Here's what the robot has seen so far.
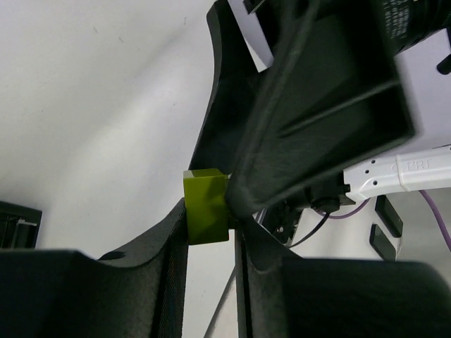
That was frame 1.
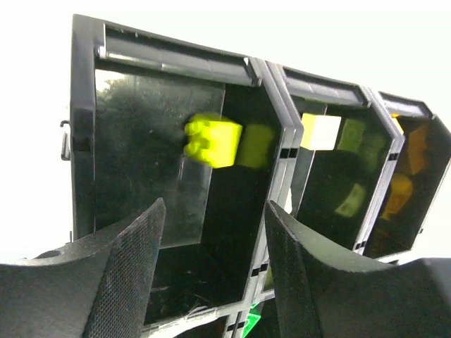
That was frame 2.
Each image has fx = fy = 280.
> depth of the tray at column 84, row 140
0.12m
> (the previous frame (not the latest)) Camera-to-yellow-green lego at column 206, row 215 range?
0.13m
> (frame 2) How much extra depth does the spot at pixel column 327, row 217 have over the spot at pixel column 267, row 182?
0.11m
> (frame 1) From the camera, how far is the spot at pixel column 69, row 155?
0.33m
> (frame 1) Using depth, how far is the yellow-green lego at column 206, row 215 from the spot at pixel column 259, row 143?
0.04m
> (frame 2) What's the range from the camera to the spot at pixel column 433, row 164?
0.31m
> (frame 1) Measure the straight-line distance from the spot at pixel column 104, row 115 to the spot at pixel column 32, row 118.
0.08m
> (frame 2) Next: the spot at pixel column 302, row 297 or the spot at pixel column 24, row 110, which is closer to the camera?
The spot at pixel column 302, row 297
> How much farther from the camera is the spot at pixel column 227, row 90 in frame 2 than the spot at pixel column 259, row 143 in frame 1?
0.11m
